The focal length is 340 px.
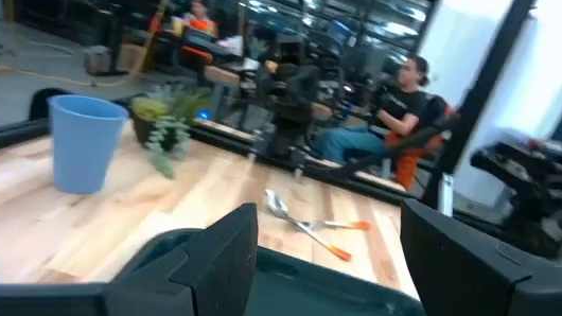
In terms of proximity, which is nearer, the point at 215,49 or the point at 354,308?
the point at 354,308

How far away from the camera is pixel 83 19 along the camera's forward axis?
4.555 meters

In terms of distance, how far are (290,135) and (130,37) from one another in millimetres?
4169

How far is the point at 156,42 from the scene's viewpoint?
4.159m

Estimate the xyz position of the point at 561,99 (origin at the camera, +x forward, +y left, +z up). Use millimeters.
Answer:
(3719, -3178, 667)

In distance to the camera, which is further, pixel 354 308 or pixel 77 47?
pixel 77 47

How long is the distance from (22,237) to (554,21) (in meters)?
4.870

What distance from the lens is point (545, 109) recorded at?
12.399 ft

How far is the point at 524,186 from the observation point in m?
0.760

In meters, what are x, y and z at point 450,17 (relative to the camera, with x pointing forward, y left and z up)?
(4.292, -2.177, 1.809)

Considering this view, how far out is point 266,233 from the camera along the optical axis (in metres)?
0.494

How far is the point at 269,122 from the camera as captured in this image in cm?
75.6

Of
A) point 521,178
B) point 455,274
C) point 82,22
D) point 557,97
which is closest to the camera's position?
point 455,274

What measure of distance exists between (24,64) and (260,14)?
8.639ft

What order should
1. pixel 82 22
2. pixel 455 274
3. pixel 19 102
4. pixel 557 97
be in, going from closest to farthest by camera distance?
1. pixel 455 274
2. pixel 19 102
3. pixel 557 97
4. pixel 82 22

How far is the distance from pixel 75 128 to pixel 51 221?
106mm

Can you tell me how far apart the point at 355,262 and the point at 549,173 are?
20.61 inches

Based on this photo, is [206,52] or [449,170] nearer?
[449,170]

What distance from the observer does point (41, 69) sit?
12.143ft

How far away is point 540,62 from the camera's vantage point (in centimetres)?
371.3

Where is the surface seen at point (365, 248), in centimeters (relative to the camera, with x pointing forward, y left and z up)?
(54.4, -13.5, -14.5)

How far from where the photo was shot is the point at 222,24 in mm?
4271

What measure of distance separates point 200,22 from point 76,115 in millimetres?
3872
